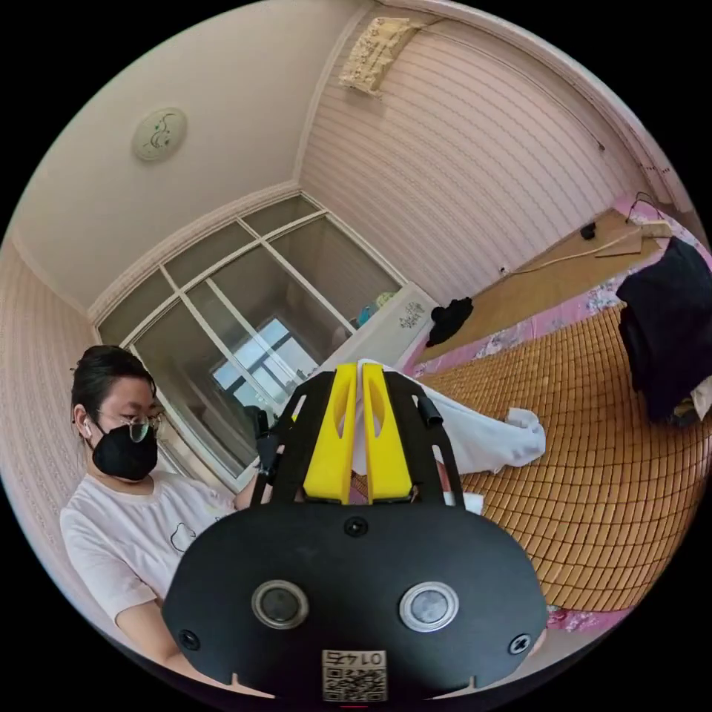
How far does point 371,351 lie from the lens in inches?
72.46

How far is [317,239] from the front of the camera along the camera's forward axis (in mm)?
2119

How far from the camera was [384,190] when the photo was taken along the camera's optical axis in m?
1.58

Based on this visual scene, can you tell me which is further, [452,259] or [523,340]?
[452,259]

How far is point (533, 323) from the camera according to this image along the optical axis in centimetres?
76.4

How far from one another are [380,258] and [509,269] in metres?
1.38

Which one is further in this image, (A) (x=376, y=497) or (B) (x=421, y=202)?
(B) (x=421, y=202)

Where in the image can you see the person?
[141,519]

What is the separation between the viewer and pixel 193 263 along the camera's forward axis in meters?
1.57

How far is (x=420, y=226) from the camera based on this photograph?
1658mm

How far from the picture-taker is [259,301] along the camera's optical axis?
180.6 cm

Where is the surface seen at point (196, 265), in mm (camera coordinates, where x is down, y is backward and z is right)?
(-992, -1591, -1624)

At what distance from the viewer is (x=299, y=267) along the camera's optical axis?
78.69 inches

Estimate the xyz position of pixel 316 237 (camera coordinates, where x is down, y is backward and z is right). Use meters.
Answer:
(-1.450, -2.120, -0.465)

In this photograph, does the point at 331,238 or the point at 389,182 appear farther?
the point at 331,238

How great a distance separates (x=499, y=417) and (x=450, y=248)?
1.66m

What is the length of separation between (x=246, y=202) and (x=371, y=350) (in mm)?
2260

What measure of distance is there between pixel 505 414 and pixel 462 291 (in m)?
1.67
